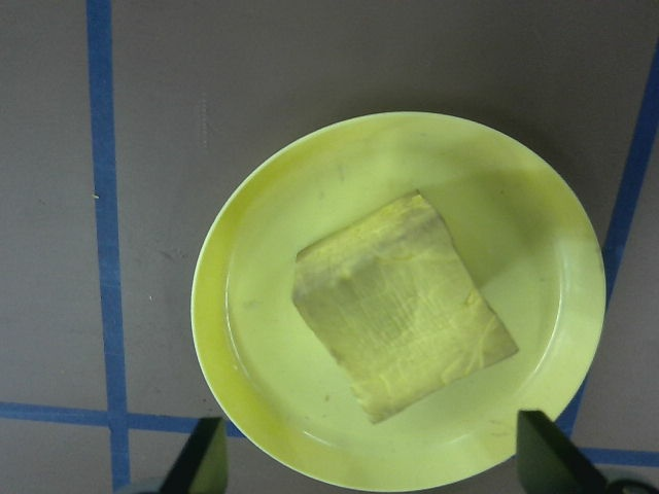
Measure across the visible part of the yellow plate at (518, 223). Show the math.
Actual span ≈ 18.6 cm
Edge pixels: (192, 301), (603, 301)
Span in pixels = 603 - 192 = 411 px
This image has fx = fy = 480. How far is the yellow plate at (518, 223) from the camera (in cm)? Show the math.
Depth = focal length · actual span / span in pixels = 480 · 18.6 / 411 = 21.7 cm
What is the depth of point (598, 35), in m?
0.197
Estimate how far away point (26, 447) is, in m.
0.258
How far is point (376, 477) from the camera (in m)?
0.245
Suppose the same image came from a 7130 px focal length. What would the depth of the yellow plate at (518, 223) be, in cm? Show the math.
Depth = focal length · actual span / span in pixels = 7130 · 18.6 / 411 = 322.7 cm
